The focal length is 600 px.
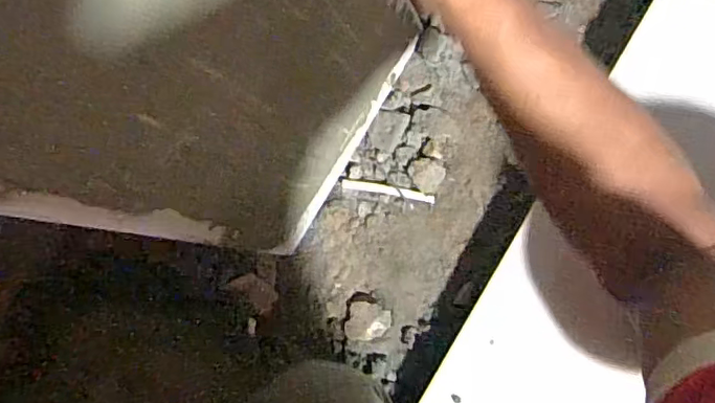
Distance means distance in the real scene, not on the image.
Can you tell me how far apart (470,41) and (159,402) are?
21.51 inches

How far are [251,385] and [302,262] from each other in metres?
0.15

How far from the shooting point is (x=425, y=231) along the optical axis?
68.6 cm

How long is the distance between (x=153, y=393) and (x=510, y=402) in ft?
1.27

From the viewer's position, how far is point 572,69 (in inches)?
12.72

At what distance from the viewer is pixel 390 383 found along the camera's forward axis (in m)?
0.67

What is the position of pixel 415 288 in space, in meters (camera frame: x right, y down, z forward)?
(0.067, 0.100, 0.687)

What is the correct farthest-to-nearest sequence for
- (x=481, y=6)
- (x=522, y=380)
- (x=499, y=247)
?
(x=499, y=247) > (x=522, y=380) > (x=481, y=6)

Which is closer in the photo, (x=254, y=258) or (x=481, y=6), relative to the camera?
(x=481, y=6)

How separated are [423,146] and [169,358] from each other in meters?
0.37

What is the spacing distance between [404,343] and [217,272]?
227 mm

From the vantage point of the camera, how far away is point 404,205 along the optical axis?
685 mm

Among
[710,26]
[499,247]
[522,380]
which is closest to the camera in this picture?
[522,380]

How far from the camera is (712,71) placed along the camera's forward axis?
1.09 m

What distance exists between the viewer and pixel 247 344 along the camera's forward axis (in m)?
0.69

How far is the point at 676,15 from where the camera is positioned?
110.9cm

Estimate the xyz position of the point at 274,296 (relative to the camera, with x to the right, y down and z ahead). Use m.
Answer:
(-0.094, 0.109, 0.696)

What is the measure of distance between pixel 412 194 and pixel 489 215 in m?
0.09

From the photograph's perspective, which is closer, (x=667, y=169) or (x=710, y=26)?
(x=667, y=169)

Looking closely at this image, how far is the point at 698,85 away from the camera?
44.13 inches

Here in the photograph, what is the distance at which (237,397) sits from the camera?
0.68 metres

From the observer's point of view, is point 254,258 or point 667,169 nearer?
point 667,169

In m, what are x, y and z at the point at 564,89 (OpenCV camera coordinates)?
(0.115, -0.062, 0.325)
